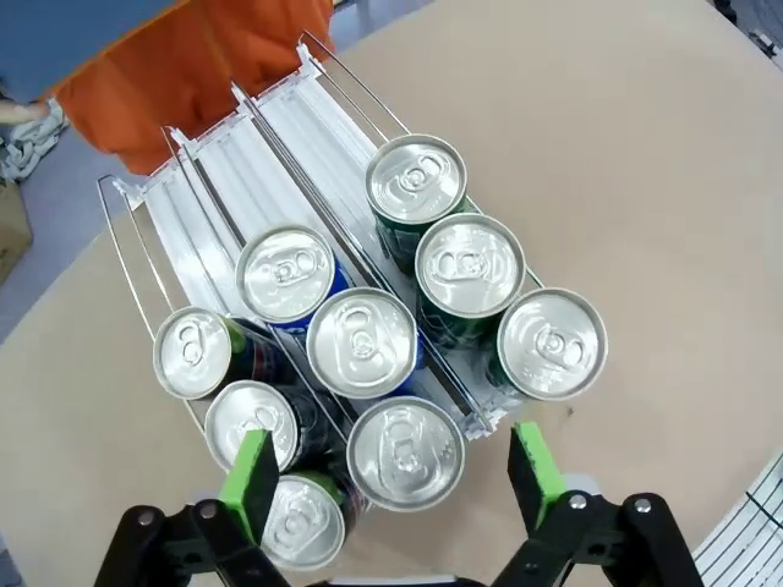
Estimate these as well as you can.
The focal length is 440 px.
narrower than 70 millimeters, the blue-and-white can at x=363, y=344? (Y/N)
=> Y
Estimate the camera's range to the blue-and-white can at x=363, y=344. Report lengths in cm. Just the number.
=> 19.8
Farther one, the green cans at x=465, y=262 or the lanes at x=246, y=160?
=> lanes
